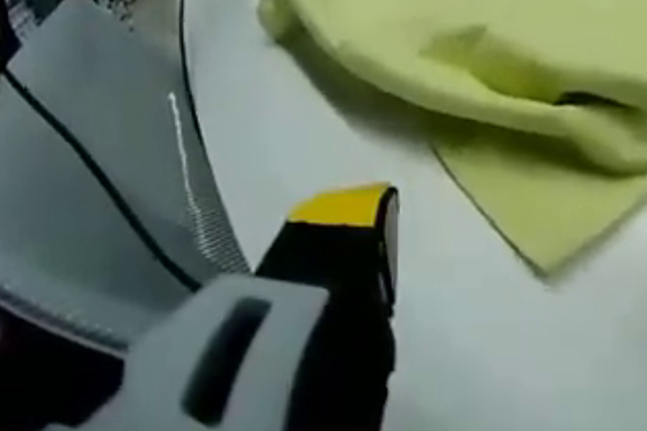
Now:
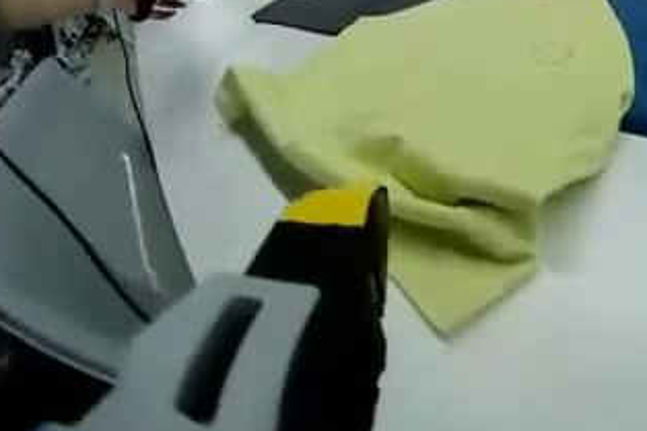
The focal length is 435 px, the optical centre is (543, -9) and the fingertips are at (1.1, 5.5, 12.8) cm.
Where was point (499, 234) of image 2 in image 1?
[616, 138]
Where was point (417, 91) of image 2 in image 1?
out of view
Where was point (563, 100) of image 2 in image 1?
out of view
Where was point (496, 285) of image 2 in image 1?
[611, 206]
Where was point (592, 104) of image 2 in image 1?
out of view
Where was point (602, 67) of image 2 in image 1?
out of view
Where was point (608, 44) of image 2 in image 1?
out of view
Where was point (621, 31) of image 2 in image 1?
out of view
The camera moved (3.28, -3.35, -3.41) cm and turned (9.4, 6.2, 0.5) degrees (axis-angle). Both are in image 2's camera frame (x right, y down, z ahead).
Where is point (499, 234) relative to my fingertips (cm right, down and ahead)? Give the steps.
In image 1: (616, 138)
Lens distortion: too large to triangulate
Estimated depth ≈ 17.9 cm
Right of the camera ≈ -2.0 cm
Down from the camera ≈ 11.2 cm
From the fingertips = (right, down, depth) - fingertips = (-2.0, 11.2, 17.9) - (1.1, 5.5, 12.8) = (-3.1, 5.7, 5.1) cm
If I closed now, would that point be between the fingertips? no
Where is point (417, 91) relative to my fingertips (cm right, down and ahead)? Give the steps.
In image 1: out of view, so can't triangulate
Estimated depth ≈ 31.6 cm
Right of the camera ≈ -9.7 cm
Down from the camera ≈ 7.6 cm
From the fingertips = (right, down, depth) - fingertips = (-9.7, 7.6, 31.6) - (1.1, 5.5, 12.8) = (-10.8, 2.1, 18.8) cm
If I closed now, would that point be between the fingertips? no
